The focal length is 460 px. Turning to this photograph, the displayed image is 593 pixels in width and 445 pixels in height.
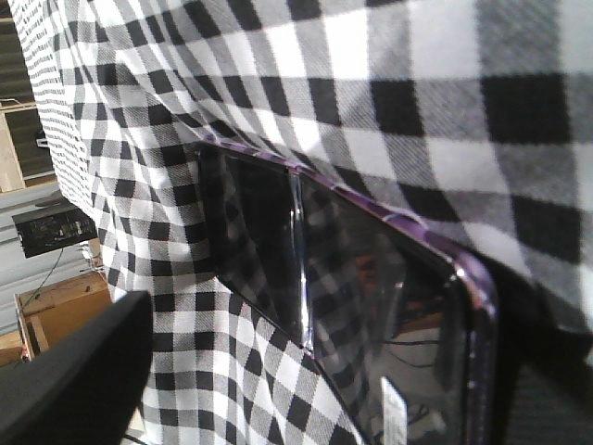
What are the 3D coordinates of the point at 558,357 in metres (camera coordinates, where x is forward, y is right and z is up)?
(0.074, 0.042, -0.024)

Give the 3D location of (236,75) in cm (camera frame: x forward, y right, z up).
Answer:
(12.0, -1.6, 3.5)

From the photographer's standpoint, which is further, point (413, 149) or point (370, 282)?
point (370, 282)

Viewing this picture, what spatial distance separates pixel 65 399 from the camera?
67 mm

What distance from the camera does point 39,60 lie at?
915 mm

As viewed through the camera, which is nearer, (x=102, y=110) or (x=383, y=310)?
(x=383, y=310)

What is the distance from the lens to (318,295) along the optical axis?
0.486 ft

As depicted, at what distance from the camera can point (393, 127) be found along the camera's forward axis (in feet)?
0.261

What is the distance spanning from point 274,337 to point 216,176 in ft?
0.248

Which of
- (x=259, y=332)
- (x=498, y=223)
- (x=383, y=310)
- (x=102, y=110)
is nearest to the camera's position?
(x=498, y=223)

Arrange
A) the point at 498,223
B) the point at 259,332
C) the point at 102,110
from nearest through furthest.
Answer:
the point at 498,223 < the point at 259,332 < the point at 102,110

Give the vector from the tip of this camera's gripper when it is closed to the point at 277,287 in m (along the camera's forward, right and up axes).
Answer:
(0.055, -0.008, -0.001)

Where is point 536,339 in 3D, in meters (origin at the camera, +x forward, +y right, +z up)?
(0.077, 0.040, -0.022)

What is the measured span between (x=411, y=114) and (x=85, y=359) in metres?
0.069

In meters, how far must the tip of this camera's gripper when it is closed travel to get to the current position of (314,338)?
0.045

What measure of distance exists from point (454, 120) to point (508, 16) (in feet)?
0.054

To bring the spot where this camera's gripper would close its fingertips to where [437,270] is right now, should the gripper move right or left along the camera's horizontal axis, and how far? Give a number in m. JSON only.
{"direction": "right", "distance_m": 0.027}

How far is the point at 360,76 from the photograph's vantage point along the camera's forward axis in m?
0.080

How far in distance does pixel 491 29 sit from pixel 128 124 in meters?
0.180

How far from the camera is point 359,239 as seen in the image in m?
0.117

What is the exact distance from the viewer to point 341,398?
0.156 m

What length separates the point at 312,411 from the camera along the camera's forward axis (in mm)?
180

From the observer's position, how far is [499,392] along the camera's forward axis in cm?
7.4

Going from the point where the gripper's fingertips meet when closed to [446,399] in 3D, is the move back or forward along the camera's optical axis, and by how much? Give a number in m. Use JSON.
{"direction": "back", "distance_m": 0.031}

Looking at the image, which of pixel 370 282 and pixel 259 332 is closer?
pixel 370 282

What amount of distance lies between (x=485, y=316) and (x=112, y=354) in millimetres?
67

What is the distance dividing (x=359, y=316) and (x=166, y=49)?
109 mm
